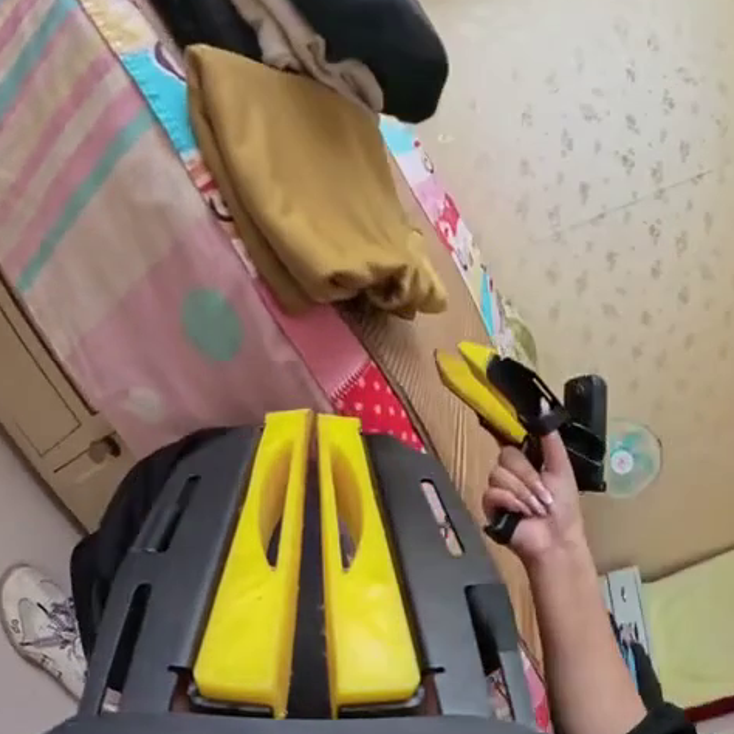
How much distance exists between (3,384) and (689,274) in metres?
2.83

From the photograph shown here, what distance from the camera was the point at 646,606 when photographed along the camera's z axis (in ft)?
8.06

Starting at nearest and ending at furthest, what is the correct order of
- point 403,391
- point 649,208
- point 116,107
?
point 116,107 → point 403,391 → point 649,208

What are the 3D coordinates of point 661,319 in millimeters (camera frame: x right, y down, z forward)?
(1602, -298, 2091)

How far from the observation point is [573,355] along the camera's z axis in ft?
7.55

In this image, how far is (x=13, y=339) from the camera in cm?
67.4

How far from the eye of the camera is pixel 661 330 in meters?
2.12

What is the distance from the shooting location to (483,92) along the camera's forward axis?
1.86 metres

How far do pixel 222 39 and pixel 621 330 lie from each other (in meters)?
2.34

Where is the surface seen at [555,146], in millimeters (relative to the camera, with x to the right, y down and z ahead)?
(915, -1076, 1892)

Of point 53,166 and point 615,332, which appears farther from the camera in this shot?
point 615,332

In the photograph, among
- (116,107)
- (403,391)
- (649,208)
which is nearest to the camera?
(116,107)

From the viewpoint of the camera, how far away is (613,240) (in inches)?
79.02

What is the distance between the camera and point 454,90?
1886 millimetres

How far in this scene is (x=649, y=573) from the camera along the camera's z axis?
2.79 metres

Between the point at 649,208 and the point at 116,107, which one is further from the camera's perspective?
the point at 649,208

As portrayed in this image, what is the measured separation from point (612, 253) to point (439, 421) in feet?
6.27

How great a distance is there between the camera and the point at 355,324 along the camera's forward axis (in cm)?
55.6

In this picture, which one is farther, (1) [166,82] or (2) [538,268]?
(2) [538,268]

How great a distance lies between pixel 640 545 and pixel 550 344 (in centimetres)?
177.5

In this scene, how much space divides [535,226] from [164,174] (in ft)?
6.65

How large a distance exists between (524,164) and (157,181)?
198.7 centimetres

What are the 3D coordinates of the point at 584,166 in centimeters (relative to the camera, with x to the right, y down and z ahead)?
(106.4, -99.2, 189.7)
